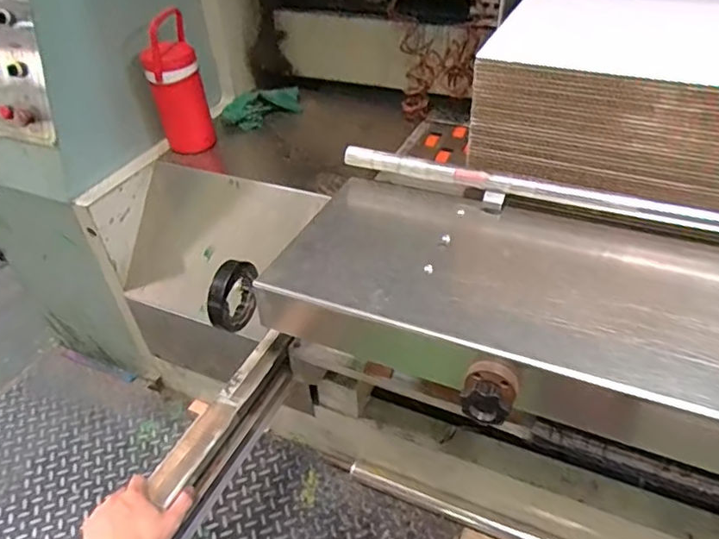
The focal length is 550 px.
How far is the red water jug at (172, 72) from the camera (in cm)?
128.8
